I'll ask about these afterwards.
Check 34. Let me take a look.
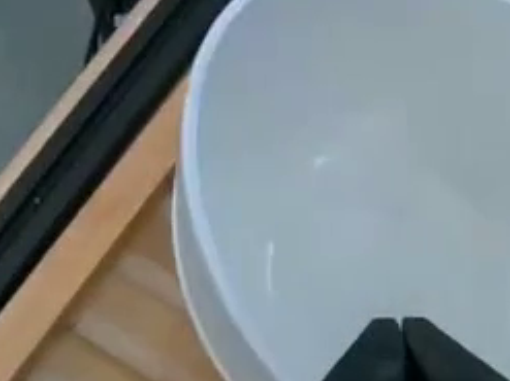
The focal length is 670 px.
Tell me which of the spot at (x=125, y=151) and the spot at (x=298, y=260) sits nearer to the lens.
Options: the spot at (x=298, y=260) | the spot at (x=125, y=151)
the spot at (x=298, y=260)
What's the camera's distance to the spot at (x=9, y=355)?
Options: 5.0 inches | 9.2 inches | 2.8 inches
9.2 inches
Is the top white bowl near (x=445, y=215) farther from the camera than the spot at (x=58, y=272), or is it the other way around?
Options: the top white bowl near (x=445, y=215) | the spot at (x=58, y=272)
the spot at (x=58, y=272)
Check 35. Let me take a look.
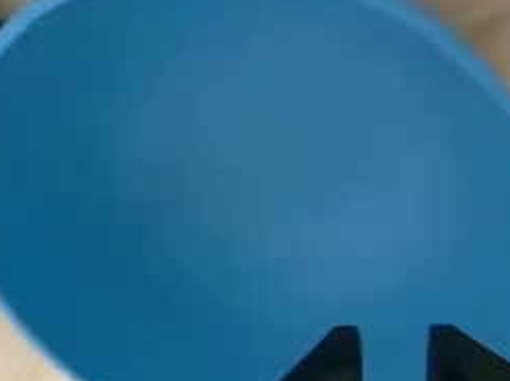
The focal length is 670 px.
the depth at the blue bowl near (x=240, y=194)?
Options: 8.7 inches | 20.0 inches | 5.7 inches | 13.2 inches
8.7 inches
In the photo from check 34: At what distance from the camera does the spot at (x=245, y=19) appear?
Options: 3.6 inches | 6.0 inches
6.0 inches
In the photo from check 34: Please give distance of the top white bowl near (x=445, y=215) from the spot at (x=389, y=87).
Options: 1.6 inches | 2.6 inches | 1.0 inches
1.6 inches
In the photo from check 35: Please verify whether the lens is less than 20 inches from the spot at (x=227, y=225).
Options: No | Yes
Yes
